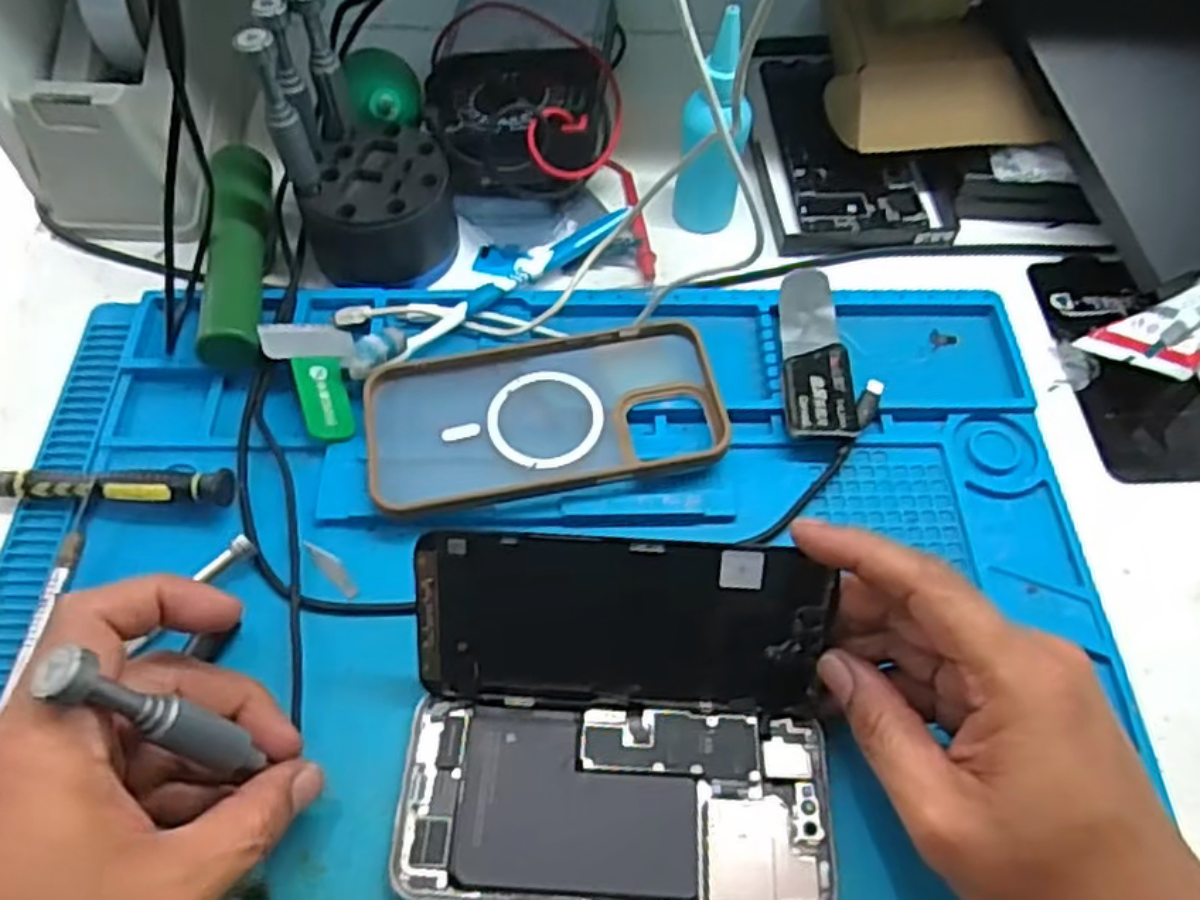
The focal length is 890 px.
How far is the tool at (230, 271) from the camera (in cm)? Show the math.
Opposite edges: (246, 144), (227, 371)
True size across the line of sight ≈ 12.1 cm
Size in the image = √((246 - 227)² + (371 - 144)²) = 228 px
Distance = focal length · true size / size in the image = 890 · 12.1 / 228 = 47.2 cm
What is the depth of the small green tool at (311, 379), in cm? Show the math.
Opposite edges: (314, 324), (314, 439)
True size across the line of sight ≈ 5.6 cm
Size in the image = 439 - 324 = 115 px
Distance = focal length · true size / size in the image = 890 · 5.6 / 115 = 43.3 cm
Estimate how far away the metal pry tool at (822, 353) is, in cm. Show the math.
Opposite edges: (809, 268), (822, 437)
True size across the line of sight ≈ 8.7 cm
Size in the image = √((822 - 809)² + (437 - 268)²) = 169 px
Distance = focal length · true size / size in the image = 890 · 8.7 / 169 = 45.8 cm
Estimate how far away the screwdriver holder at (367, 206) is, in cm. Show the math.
Opposite edges: (298, 206), (454, 206)
True size across the line of sight ≈ 8.5 cm
Size in the image = 454 - 298 = 156 px
Distance = focal length · true size / size in the image = 890 · 8.5 / 156 = 48.5 cm
